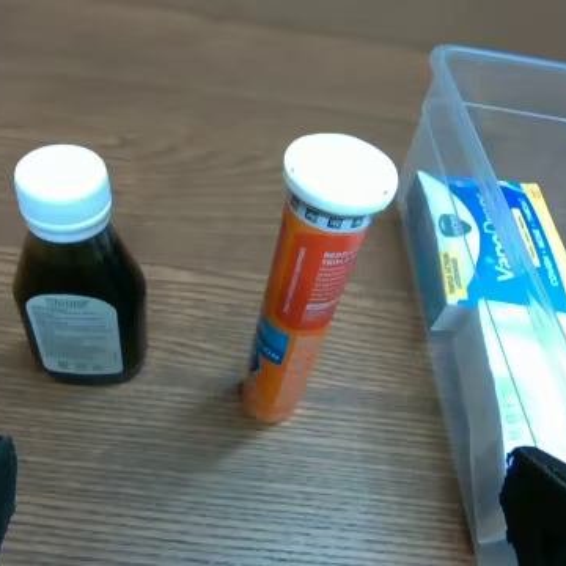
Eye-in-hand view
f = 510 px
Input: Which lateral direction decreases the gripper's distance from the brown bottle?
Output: Left.
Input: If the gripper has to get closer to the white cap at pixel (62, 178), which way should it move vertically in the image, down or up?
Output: Up.
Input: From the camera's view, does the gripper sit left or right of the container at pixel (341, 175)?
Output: Left.
